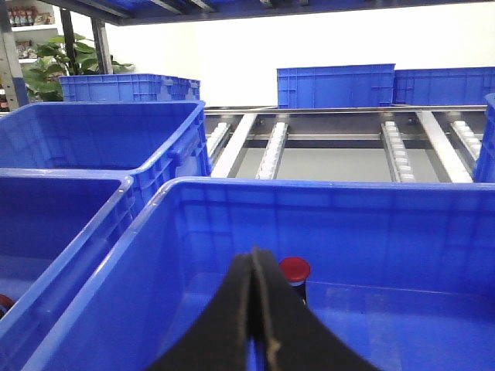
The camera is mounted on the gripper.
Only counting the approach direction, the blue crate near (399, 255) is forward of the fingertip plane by 30.6 cm.
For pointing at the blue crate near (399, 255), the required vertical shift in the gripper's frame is down.
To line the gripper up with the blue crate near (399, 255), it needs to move 18.8 cm to the right.
